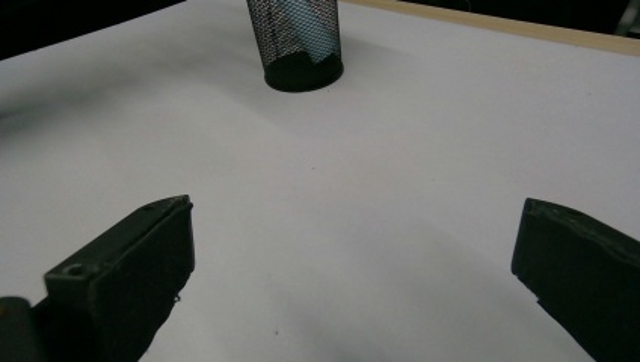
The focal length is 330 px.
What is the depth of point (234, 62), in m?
0.380
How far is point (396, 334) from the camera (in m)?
0.151
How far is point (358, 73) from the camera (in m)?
0.324
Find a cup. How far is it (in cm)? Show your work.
Pixel: (301, 38)
Edge pixels: (259, 47), (340, 41)
Span in pixels = sqrt((340 - 259)^2 + (47 - 41)^2) = 81 px
True span ≈ 7.7 cm
Depth = focal length * true span / span in pixels = 330 * 7.7 / 81 = 31.4 cm
